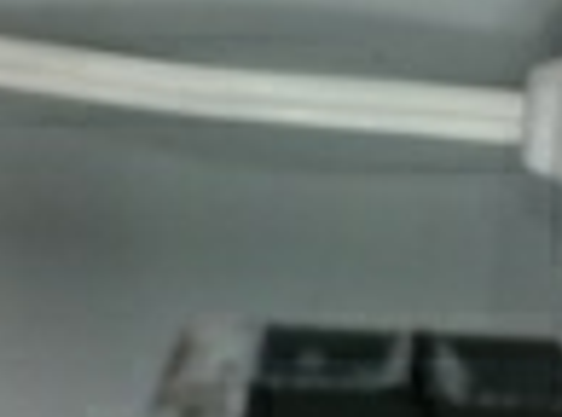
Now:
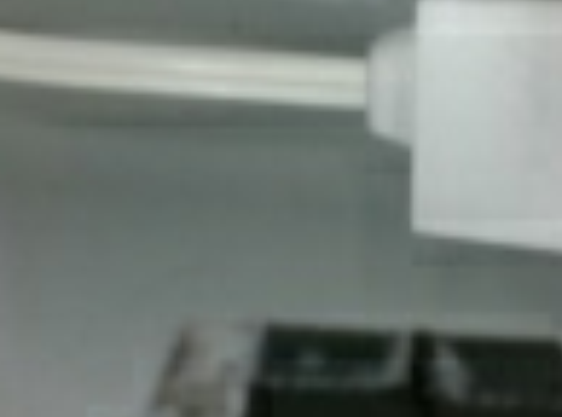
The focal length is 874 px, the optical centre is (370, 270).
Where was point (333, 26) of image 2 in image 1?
[481, 57]
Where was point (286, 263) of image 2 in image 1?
[408, 307]
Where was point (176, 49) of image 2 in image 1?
[320, 79]
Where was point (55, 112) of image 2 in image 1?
[178, 145]
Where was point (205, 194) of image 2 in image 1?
[328, 232]
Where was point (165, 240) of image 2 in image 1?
[281, 280]
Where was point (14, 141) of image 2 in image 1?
[133, 175]
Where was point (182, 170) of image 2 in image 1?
[306, 207]
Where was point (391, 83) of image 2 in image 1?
[554, 116]
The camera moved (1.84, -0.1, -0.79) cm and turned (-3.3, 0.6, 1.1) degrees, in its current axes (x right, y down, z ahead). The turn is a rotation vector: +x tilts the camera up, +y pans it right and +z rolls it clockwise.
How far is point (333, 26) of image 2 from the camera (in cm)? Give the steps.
Match in image 1: (481, 57)
Lens distortion: small
With the camera's turn undone = (481, 57) rotated by (3.3, -0.6, -1.1) degrees = (469, 1)
Disparity in x = 469 - 333 = 136 px
Pixels from centre = 469 - 370 = 99 px
Depth = (focal length · move right - pixels from centre · move ahead) / disparity = (874 · 1.84 - 99 · (-0.79)) / 136 = (1608.16 - (-78.21)) / 136 = 1686.37 / 136 = 12.4 cm
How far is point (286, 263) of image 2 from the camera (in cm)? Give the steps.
Match in image 1: (408, 307)
Lens distortion: small
With the camera's turn undone = (408, 307) rotated by (3.3, -0.6, -1.1) degrees = (399, 256)
Disparity in x = 399 - 286 = 113 px
Pixels from centre = 399 - 370 = 29 px
Depth = (focal length · move right - pixels from centre · move ahead) / disparity = (874 · 1.84 - 29 · (-0.79)) / 113 = (1608.16 - (-22.91)) / 113 = 1631.07 / 113 = 14.4 cm
